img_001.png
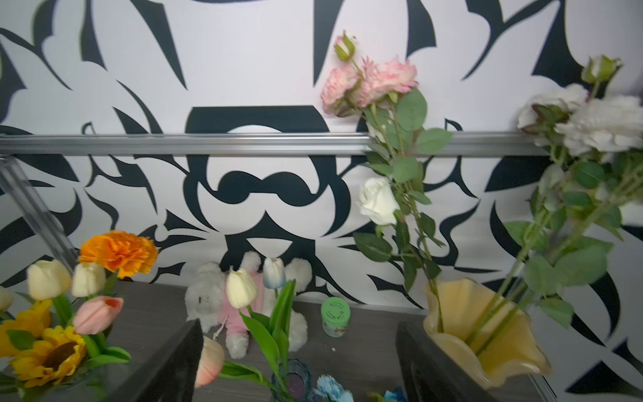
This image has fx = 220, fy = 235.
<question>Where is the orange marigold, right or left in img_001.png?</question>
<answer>left</answer>
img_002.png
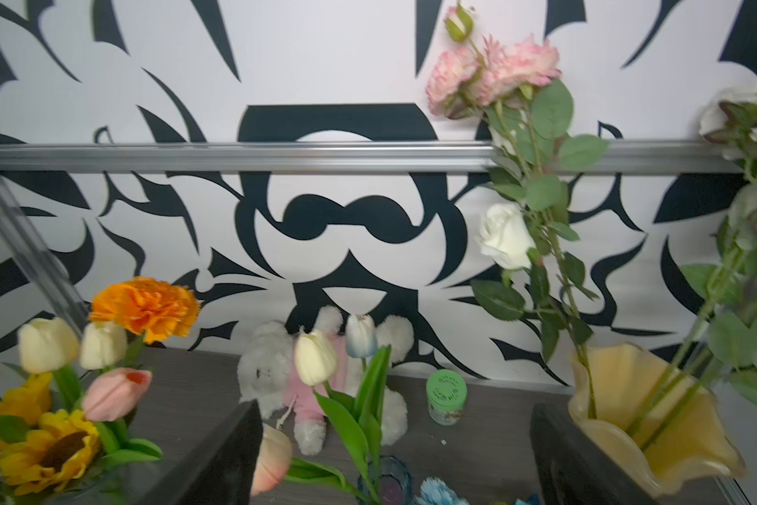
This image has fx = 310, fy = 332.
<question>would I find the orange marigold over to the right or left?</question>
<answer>left</answer>
